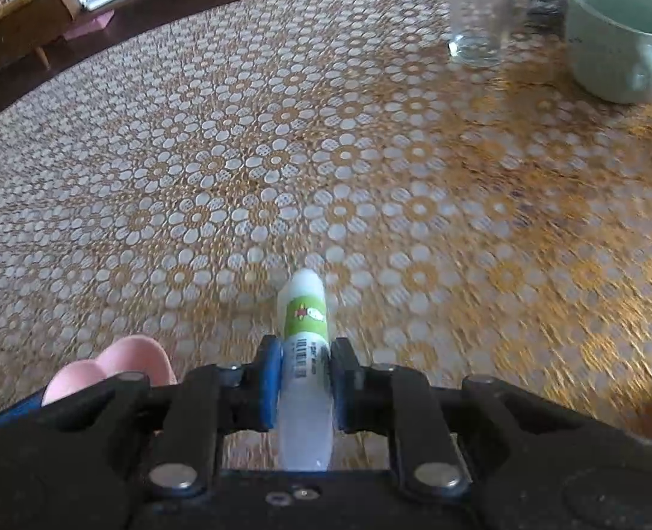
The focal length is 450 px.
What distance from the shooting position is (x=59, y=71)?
4.841ft

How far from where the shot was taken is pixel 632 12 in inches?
9.12

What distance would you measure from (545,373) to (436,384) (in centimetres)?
5.5

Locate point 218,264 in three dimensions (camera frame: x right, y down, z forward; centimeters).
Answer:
(-6.5, 0.0, 26.8)

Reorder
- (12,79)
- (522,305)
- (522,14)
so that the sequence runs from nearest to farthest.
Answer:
(522,305) → (522,14) → (12,79)

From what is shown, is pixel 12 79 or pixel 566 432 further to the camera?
pixel 12 79

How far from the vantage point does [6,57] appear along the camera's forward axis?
1.42 meters

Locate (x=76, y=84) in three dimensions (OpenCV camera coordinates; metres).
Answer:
(-0.288, -0.207, 0.432)

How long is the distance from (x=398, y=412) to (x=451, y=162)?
0.732 ft

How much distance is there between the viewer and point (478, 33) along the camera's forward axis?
0.960 feet

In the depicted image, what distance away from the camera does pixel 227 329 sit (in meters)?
0.25

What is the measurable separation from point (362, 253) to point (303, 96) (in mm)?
150

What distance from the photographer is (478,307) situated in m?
0.22

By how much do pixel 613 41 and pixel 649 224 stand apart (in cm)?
11.6

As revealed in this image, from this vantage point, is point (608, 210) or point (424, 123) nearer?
point (608, 210)

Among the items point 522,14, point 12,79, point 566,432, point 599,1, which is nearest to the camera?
point 566,432

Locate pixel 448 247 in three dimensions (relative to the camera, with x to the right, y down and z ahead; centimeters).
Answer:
(6.8, -0.9, 24.4)

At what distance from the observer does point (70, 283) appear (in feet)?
0.94

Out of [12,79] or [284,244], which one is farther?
[12,79]

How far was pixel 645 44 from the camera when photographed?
20.0 centimetres

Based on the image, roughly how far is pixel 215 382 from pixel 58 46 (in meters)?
2.14

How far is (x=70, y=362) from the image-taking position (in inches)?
10.02

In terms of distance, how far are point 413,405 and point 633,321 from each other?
18.9cm
